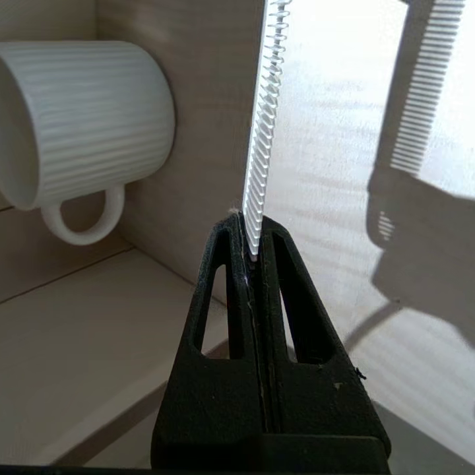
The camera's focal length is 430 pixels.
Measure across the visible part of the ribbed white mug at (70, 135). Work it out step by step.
Actual span ≈ 12.3 cm
Edges: (69, 41), (72, 244)
Apparent span = √((72 − 69)² + (244 − 41)²) = 203 px
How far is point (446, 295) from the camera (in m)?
0.193
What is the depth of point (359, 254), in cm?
21.6
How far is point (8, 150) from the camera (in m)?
0.257
